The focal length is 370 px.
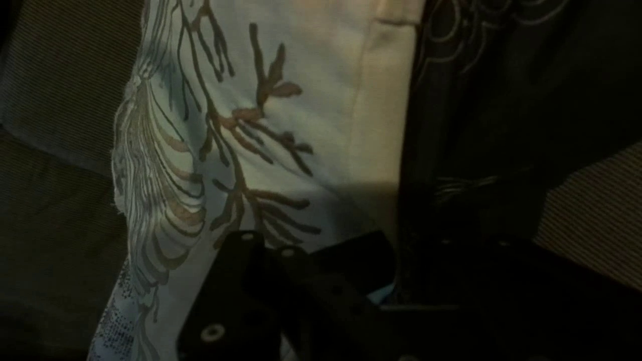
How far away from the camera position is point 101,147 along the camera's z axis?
25.13 inches

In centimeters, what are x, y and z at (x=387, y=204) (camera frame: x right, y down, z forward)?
(2.3, 0.7, 12.9)

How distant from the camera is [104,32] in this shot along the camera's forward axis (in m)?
0.568

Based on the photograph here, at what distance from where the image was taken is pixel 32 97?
1.933ft

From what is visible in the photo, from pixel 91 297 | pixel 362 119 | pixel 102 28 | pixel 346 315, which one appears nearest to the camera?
pixel 346 315

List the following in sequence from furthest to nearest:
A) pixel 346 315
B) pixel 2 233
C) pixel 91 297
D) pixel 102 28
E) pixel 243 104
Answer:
pixel 91 297
pixel 2 233
pixel 102 28
pixel 243 104
pixel 346 315

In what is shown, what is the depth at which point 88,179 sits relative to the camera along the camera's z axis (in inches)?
26.50

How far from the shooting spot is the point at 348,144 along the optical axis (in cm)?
12.7

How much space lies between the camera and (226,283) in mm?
102

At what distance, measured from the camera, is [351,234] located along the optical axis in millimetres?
138

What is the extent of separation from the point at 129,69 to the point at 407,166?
0.607 m

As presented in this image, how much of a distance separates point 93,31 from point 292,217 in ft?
1.949

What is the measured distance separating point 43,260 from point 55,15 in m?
0.464

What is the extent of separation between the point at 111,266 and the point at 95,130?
0.297 metres

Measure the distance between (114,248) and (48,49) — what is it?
381mm

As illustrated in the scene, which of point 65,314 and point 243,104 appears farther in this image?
point 65,314

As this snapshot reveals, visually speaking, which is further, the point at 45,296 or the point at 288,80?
the point at 45,296

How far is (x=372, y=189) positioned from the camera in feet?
0.420

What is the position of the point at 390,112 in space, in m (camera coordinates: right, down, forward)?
(0.022, -0.023, 0.122)

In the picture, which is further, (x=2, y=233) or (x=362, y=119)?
(x=2, y=233)

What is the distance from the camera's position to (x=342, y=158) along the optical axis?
12.9 cm

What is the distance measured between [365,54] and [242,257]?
75 millimetres

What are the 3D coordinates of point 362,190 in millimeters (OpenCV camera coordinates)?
(14, 3, 129)
